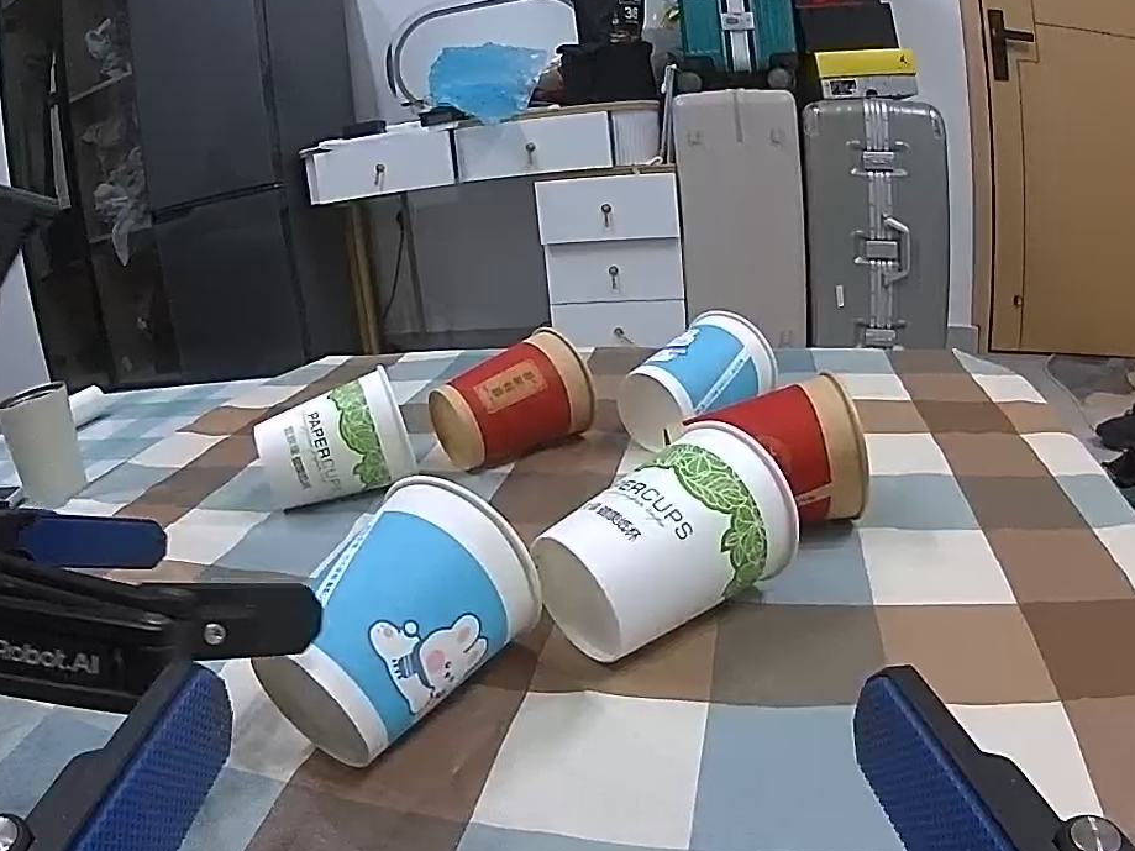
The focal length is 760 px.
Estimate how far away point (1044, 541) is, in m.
0.310
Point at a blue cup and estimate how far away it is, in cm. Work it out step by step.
Pixel: (429, 591)
Endpoints: (295, 724), (501, 518)
Size in pixels = √((501 − 295)² + (724 − 518)²) = 291 px
Physical size ≈ 10.0 cm
Distance from the camera = focal length × physical size / size in pixels = 760 × 10.0 / 291 = 26.1 cm
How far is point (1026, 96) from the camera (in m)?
1.730
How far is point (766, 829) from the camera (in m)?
0.195
